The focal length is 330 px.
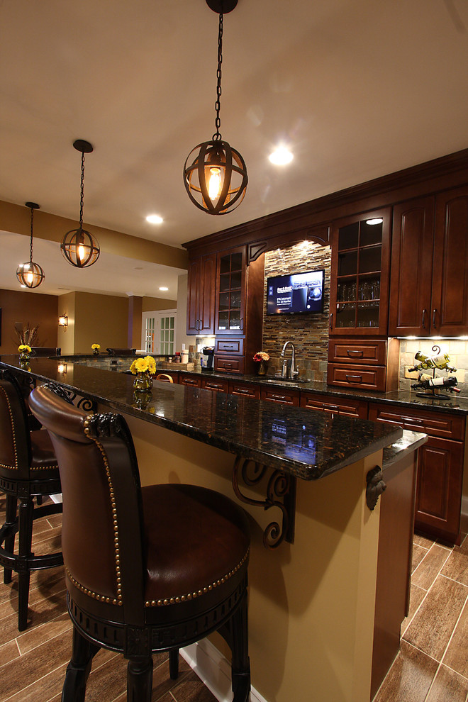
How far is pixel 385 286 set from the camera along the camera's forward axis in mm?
2869

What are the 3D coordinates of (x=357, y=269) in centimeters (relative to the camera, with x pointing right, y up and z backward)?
(115, 76, -308)

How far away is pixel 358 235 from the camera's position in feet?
10.1

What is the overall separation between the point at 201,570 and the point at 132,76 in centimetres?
238

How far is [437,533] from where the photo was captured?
233 centimetres

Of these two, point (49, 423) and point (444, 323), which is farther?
point (444, 323)

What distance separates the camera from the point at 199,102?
6.66 ft

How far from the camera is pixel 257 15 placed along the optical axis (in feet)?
4.86

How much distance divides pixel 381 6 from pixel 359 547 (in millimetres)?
2119

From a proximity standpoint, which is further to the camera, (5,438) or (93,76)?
(93,76)

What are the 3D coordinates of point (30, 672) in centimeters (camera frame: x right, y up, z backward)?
(-79, -124, -127)

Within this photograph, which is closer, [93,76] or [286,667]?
[286,667]

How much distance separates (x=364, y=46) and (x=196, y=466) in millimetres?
2142

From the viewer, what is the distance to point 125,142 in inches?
97.3

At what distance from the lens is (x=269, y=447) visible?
73 cm

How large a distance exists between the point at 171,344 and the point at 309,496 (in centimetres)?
852

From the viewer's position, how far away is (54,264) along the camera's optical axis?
609 centimetres

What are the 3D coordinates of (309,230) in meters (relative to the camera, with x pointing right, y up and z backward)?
(0.81, 1.29, -3.51)

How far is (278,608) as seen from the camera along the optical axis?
41.9 inches

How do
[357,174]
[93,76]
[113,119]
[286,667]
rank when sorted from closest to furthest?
[286,667] < [93,76] < [113,119] < [357,174]

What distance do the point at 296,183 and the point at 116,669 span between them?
345cm

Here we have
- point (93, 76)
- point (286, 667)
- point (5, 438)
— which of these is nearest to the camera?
point (286, 667)

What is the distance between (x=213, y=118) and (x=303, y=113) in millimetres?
587
